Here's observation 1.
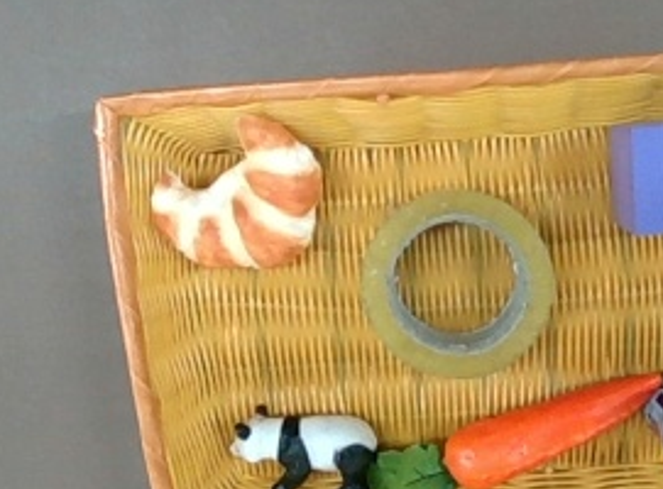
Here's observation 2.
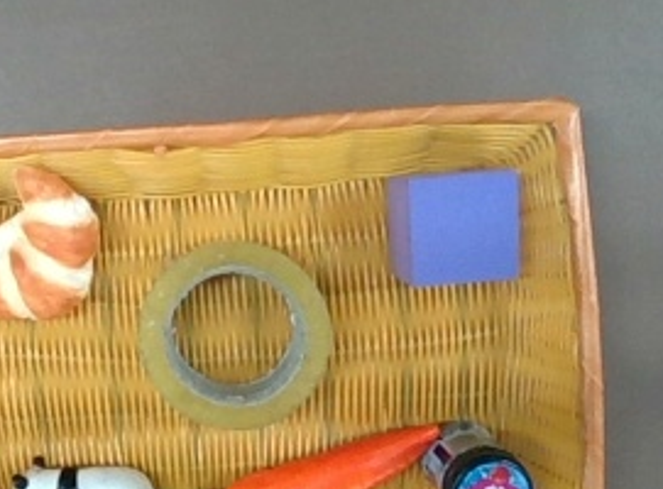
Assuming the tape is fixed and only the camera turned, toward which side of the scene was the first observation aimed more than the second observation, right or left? left
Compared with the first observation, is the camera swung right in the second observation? yes
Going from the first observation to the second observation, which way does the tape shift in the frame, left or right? left
